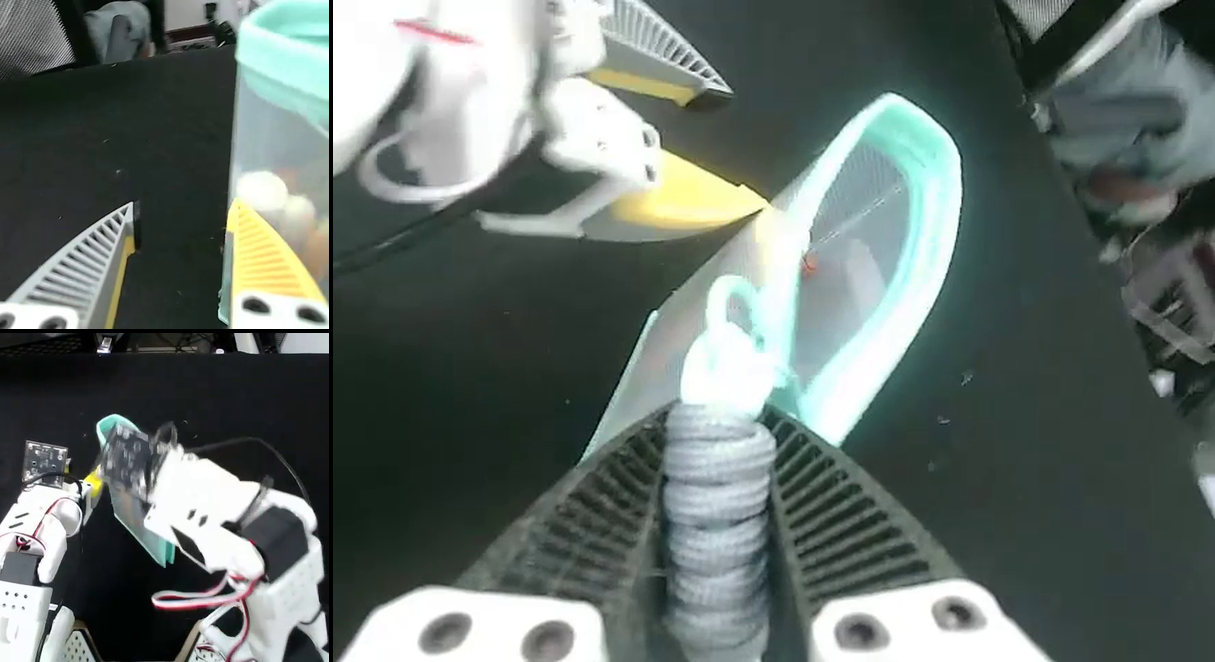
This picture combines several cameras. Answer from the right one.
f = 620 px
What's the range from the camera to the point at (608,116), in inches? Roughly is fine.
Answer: Approximately 7 in.
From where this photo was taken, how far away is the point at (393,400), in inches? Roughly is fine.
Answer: Depth: 12 in.
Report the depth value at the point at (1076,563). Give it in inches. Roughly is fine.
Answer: Estimated at 16 in.
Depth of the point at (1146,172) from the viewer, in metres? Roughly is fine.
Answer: 1.01 m.
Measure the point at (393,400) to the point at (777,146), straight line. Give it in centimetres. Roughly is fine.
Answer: I'd say 26 cm.
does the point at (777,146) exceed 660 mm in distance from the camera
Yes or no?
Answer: No.
